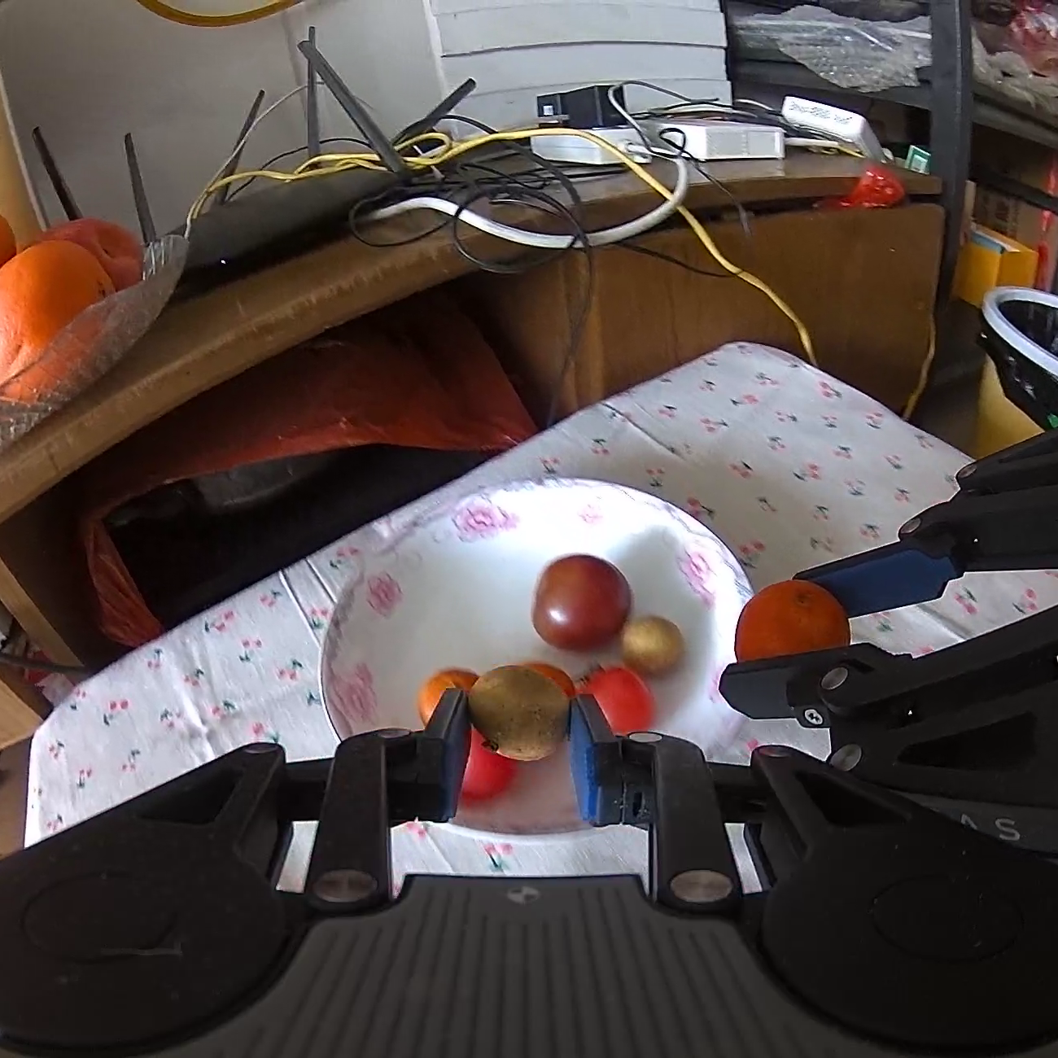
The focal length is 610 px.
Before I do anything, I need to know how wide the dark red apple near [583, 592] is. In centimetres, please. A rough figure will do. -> approx. 4 centimetres
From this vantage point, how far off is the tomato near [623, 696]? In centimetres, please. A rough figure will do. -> approx. 21 centimetres
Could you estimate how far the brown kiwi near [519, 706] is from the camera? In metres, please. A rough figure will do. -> approx. 0.14 metres
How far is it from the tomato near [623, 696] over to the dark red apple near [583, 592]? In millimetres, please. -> approx. 45 millimetres
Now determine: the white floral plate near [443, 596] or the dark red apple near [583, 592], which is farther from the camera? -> the white floral plate
